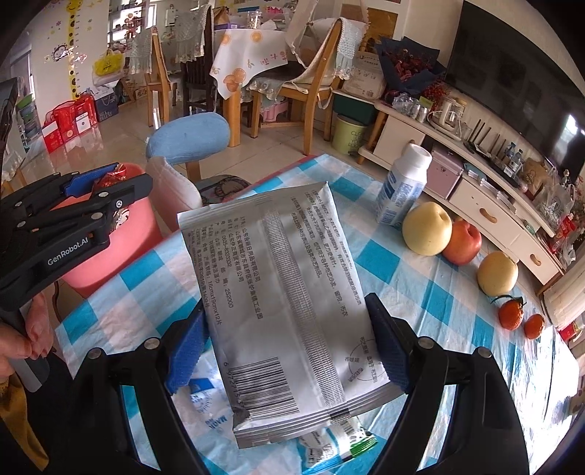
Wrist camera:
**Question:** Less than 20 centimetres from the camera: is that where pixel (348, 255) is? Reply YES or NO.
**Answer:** YES

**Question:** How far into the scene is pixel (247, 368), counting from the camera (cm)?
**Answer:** 8.6

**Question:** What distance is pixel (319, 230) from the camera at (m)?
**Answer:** 0.115

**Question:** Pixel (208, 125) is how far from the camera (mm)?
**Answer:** 551

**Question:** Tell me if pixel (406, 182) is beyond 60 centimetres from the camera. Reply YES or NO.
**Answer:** NO

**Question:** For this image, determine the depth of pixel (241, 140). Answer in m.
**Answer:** 1.422

